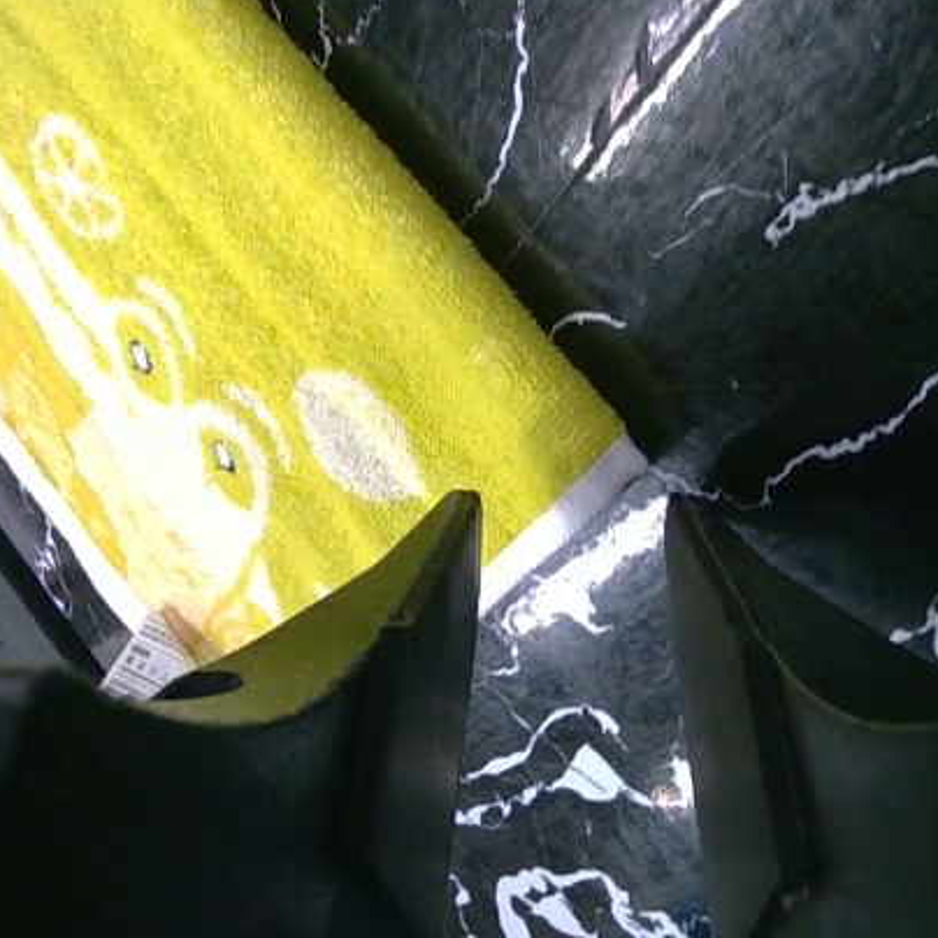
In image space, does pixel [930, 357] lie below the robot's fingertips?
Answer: nope
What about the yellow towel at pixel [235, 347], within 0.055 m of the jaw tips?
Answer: nope
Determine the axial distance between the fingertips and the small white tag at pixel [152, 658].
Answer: 1.9 in
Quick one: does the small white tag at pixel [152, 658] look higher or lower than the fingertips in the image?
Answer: lower
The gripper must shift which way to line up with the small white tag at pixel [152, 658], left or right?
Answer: left
